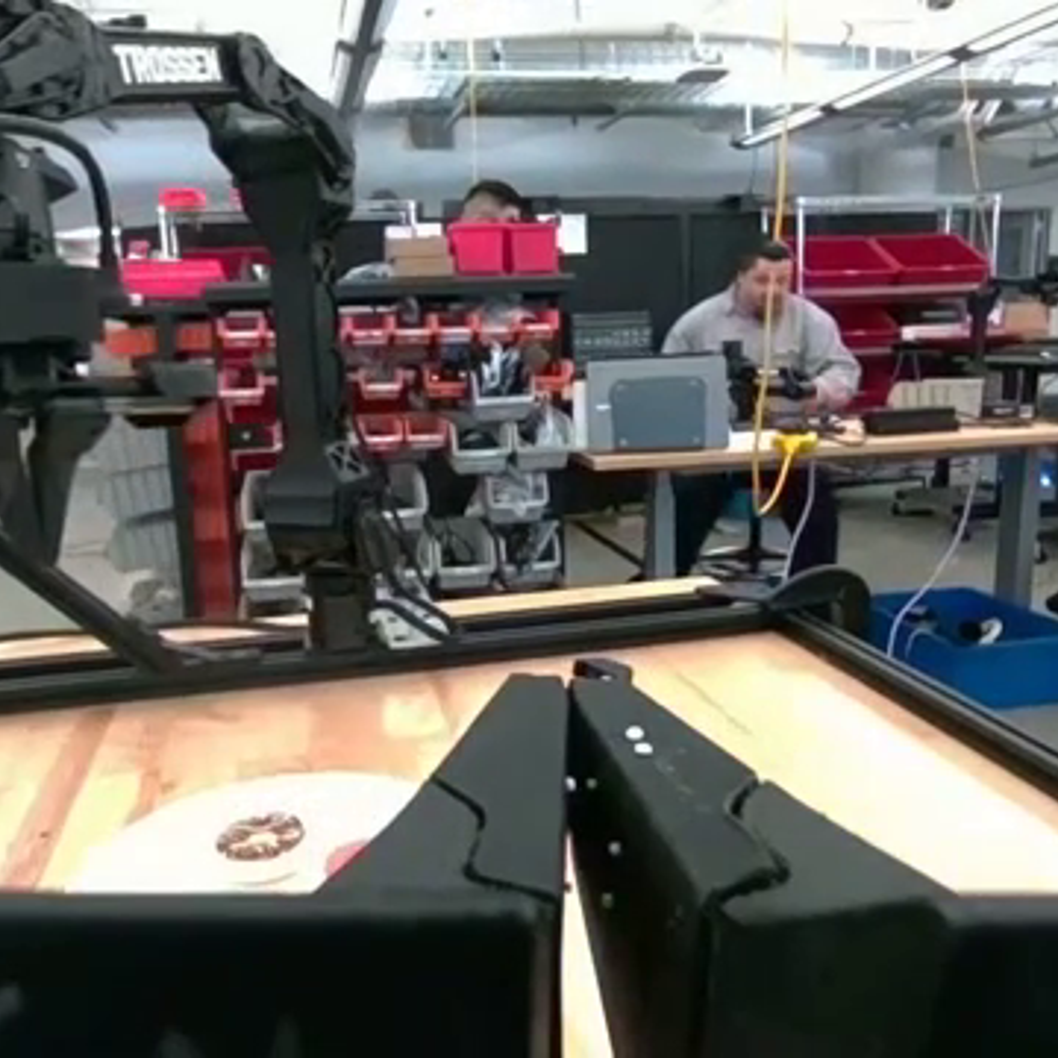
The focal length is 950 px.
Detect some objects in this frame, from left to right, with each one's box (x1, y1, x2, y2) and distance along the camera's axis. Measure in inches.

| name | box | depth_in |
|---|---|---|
| white plate | [68, 773, 417, 893] | 18.3 |
| chocolate donut | [215, 811, 306, 861] | 18.8 |
| red storage bin | [403, 411, 450, 450] | 87.9 |
| gray storage bin | [435, 517, 497, 591] | 89.3 |
| red storage bin | [447, 223, 511, 276] | 86.1 |
| gray storage bin | [447, 423, 511, 476] | 86.6 |
| gray storage bin | [497, 520, 564, 591] | 90.2 |
| red storage bin | [505, 220, 561, 276] | 87.2 |
| red storage bin | [788, 235, 899, 294] | 135.0 |
| red storage bin | [832, 306, 902, 353] | 135.0 |
| red storage bin | [876, 232, 990, 288] | 134.8 |

